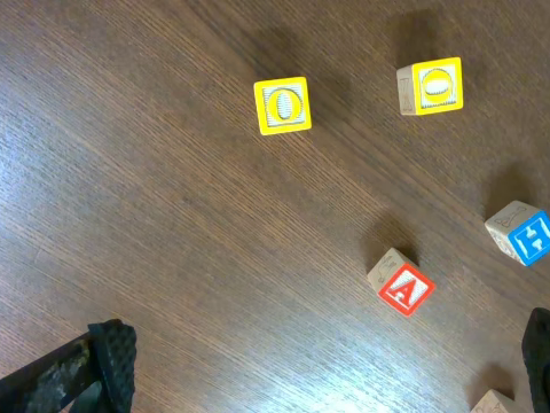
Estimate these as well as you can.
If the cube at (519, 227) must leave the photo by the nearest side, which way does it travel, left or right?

right

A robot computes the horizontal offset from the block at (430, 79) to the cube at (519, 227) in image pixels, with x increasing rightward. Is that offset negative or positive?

positive

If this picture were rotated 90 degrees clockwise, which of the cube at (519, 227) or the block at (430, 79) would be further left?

the cube

